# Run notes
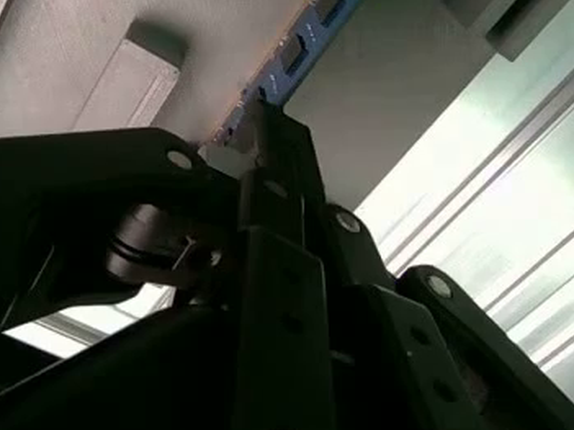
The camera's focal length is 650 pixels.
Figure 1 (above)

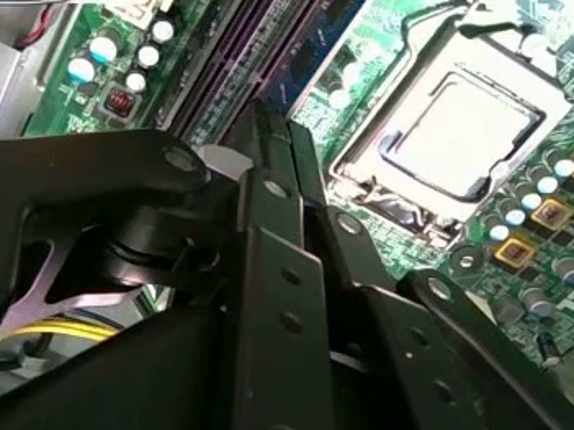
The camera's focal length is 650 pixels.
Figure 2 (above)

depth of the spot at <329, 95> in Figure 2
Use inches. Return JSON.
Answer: {"estimate_in": 7.9}
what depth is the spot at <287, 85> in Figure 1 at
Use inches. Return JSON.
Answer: {"estimate_in": 6.2}
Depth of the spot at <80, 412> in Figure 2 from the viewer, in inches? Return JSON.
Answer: {"estimate_in": 2.6}
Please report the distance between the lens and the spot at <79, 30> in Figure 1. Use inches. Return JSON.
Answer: {"estimate_in": 6.7}
